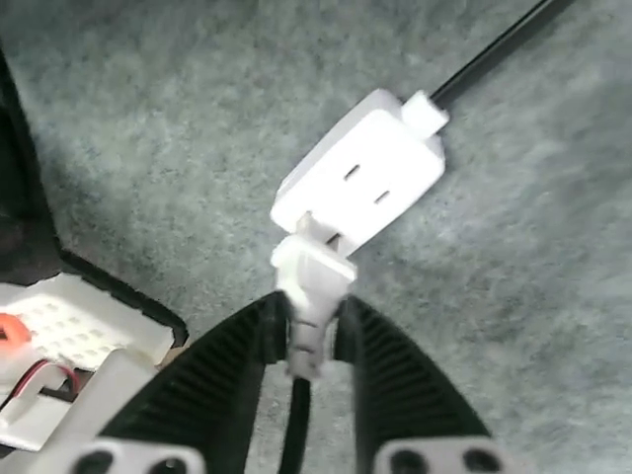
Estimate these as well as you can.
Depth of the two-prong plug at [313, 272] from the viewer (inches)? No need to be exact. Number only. 5
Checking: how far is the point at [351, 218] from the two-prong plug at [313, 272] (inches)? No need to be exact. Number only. 1
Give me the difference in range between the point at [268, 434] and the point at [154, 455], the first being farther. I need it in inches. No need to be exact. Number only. 7
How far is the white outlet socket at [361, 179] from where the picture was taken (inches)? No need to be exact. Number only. 5
